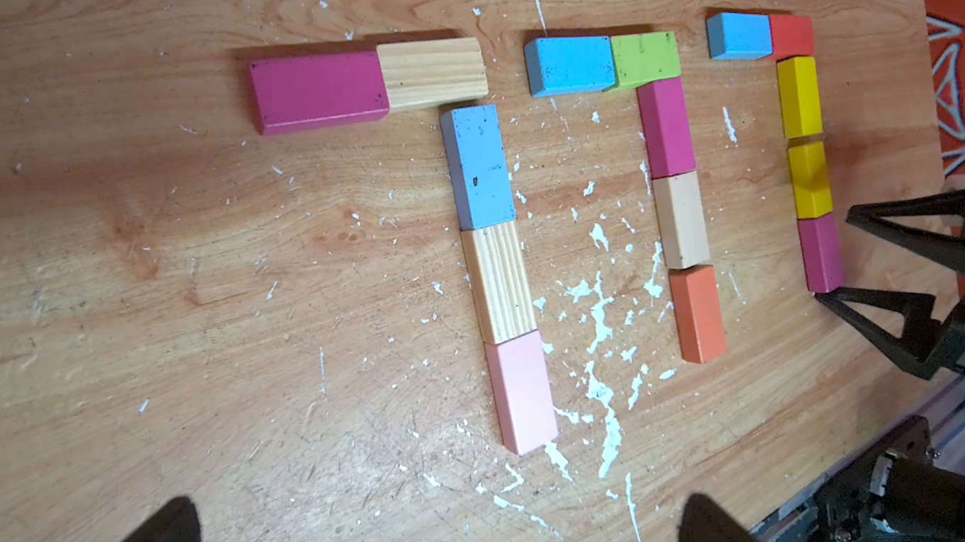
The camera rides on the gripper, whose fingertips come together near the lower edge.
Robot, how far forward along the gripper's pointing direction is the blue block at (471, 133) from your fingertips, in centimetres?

18.9

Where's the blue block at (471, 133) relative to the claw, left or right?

right

